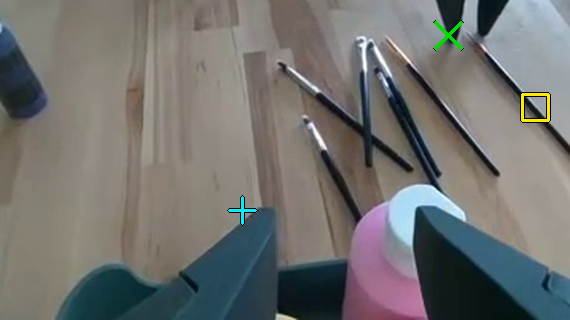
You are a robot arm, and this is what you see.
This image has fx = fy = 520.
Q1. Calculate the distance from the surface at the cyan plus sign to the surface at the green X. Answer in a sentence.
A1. It's about 24.6 cm.

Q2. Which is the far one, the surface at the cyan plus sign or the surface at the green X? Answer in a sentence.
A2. It's the surface at the green X.

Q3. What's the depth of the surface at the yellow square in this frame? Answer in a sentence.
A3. I'd estimate 41.1 cm.

